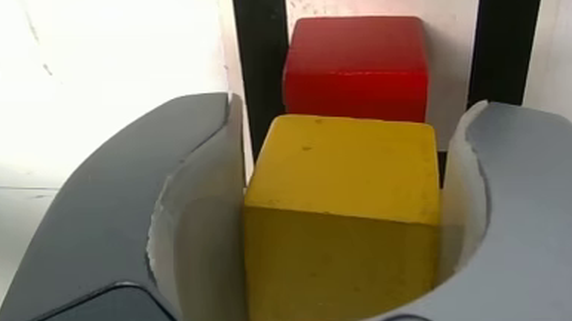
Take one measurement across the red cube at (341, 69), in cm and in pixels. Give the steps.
Real span ≈ 3.9 cm
Endpoints: (285, 69), (427, 69)
Apparent span = 427 − 285 = 142 px
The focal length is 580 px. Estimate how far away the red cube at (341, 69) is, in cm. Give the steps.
Depth = focal length × real span ÷ apparent span = 580 × 3.9 ÷ 142 = 15.9 cm
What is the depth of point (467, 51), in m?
0.192
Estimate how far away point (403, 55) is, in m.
0.164
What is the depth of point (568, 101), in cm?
19.6
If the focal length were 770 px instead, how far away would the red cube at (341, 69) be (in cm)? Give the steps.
Depth = focal length × real span ÷ apparent span = 770 × 3.9 ÷ 142 = 21.1 cm
